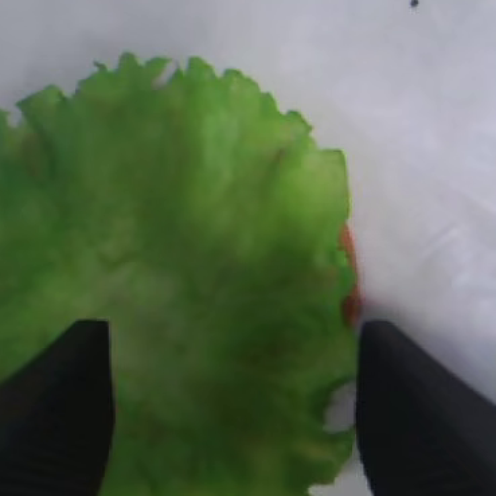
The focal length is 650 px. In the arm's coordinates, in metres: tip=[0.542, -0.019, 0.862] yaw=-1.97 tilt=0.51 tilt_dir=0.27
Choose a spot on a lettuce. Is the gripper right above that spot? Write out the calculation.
Lettuce: at (170, 207)
Spot straight below the gripper: (270, 336)
Offset right in the picture: about -0.023 m
Offset up in the picture: about 0.028 m
Picture right, in the arm's axes = (cos(yaw), sin(yaw)) = (cos(-1.97), sin(-1.97)) = (-0.389, -0.921)
Picture up, in the arm's axes = (-sin(yaw), cos(yaw)) = (0.921, -0.389)
Move = offset right * picture right + offset up * picture up = -0.023 * (-0.389, -0.921) + 0.028 * (0.921, -0.389) = (0.035, 0.010) m
Goal = tip + move = (0.542, -0.019) + (0.035, 0.010) = (0.577, -0.009) m
Distance to move = sqrt(0.035^2 + 0.010^2) = 0.036 m
Lined up (within 0.02 m)? 0.036 >= 0.02, so no
